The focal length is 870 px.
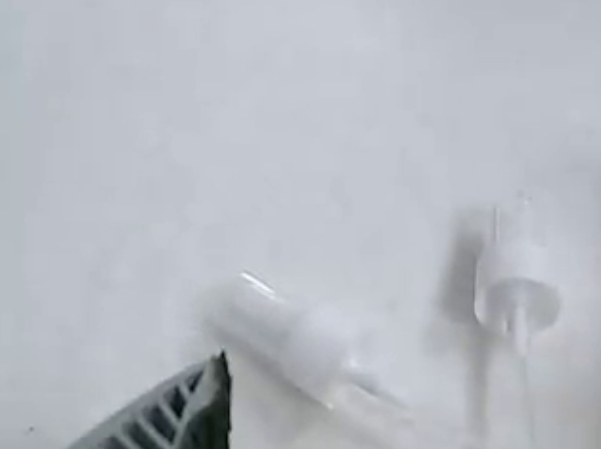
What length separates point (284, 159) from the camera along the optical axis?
0.284 metres

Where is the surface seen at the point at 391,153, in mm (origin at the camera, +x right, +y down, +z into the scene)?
(30, -23, 283)

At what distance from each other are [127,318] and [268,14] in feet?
0.497

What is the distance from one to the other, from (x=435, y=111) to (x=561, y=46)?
0.203 feet

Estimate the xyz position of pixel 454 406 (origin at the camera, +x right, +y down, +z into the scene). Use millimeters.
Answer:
(40, 47, 229)

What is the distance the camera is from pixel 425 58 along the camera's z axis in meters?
0.317

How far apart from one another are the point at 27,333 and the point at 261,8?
16.7 cm

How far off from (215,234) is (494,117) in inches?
4.12

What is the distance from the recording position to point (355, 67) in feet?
1.032

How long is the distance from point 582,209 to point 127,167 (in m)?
0.145

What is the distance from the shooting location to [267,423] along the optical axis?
22.3 centimetres

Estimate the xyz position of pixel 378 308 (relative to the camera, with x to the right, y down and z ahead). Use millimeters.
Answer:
(22, 24, 246)

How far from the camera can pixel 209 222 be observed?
0.266m

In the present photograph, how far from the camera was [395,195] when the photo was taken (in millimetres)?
271

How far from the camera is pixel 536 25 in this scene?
329 mm

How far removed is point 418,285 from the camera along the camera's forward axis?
250 millimetres

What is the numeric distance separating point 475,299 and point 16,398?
0.128m

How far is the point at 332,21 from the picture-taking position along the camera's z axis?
33.4 cm
